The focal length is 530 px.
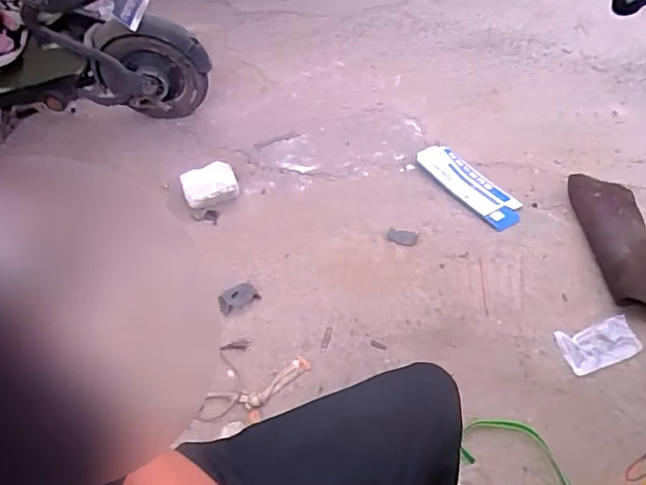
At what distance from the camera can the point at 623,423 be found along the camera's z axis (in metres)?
1.119

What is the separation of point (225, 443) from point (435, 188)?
1.262 meters

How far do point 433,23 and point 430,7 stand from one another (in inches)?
4.45

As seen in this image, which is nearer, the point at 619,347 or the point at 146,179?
the point at 619,347

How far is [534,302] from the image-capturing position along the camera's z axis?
4.435 feet

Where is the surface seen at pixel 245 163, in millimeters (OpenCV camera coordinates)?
(-253, -258, 1755)

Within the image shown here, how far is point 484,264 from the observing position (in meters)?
1.445

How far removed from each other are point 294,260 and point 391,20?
157.1cm

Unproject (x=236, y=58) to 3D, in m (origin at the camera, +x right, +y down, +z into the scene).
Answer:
(-0.366, -0.775, 2.258)

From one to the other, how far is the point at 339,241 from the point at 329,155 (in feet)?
1.254

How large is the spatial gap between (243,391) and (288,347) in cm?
15.0

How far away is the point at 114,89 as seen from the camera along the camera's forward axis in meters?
1.753

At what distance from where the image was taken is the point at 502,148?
182.8 cm

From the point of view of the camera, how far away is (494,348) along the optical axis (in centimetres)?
125.7

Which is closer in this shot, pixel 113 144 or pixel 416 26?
pixel 113 144

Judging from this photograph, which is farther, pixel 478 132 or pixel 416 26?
pixel 416 26

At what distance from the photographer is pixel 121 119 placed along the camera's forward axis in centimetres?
192.5

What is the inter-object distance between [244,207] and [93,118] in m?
0.753

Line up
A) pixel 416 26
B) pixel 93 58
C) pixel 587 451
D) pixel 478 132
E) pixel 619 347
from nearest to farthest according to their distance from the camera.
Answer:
pixel 587 451 < pixel 619 347 < pixel 93 58 < pixel 478 132 < pixel 416 26

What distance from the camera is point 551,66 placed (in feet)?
7.339

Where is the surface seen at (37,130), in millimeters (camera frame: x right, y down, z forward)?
(-999, -390, 1895)

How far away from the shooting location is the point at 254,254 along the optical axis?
1480mm

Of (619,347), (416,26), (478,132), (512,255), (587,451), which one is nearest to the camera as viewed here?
(587,451)
